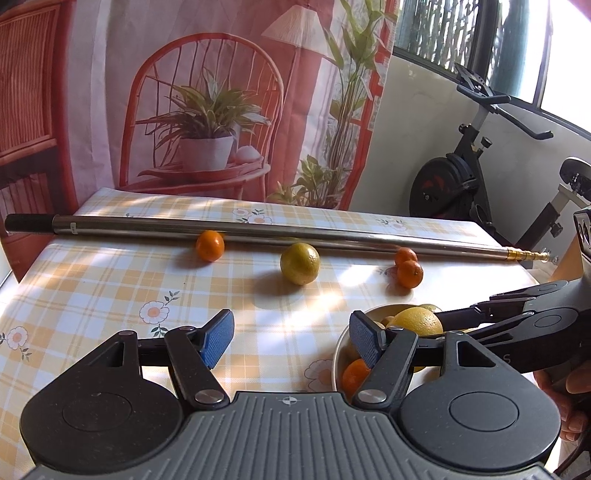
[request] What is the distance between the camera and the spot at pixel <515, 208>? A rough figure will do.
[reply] Roughly 102 cm.
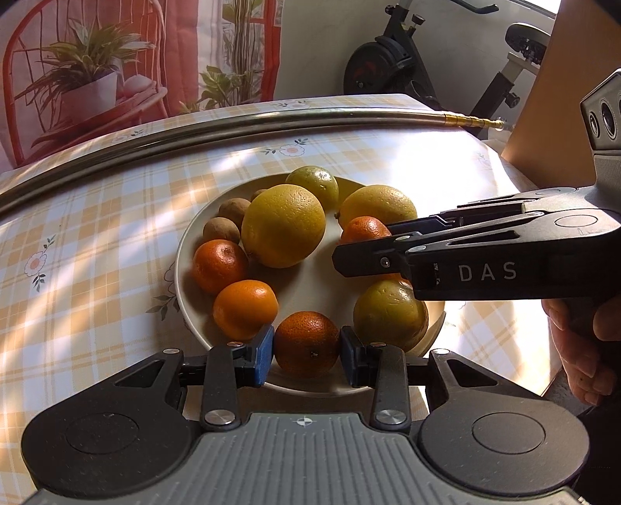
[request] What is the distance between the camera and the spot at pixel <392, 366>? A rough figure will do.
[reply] Roughly 9 cm.
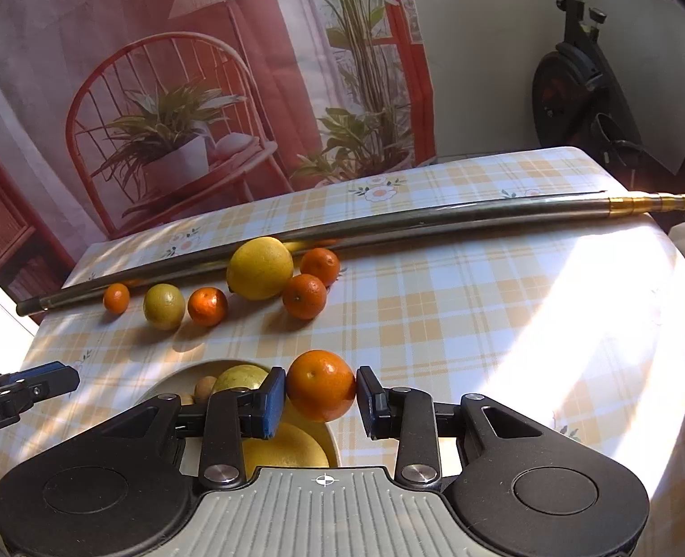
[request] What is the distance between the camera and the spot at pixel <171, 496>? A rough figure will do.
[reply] Roughly 4 cm.
